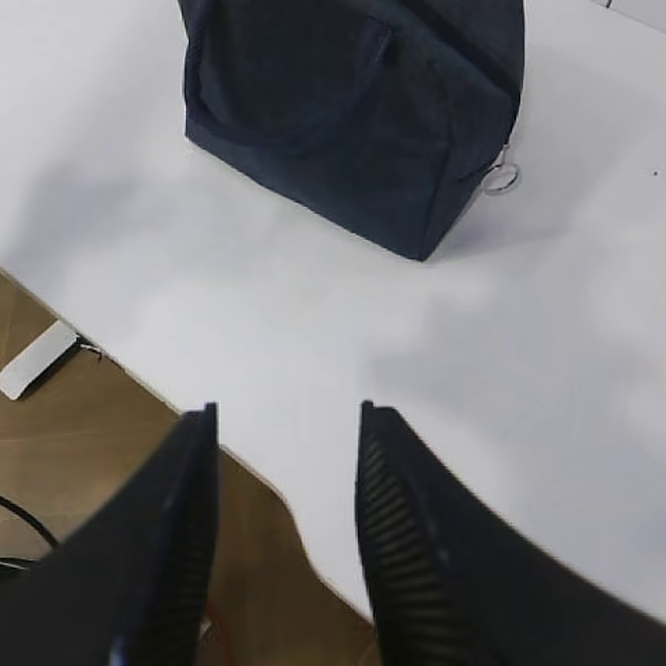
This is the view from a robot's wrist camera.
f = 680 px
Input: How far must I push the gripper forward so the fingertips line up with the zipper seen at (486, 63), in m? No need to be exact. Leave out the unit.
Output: 0.35
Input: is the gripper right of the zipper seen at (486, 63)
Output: no
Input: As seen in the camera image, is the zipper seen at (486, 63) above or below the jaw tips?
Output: above
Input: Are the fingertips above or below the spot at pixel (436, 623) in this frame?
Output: above
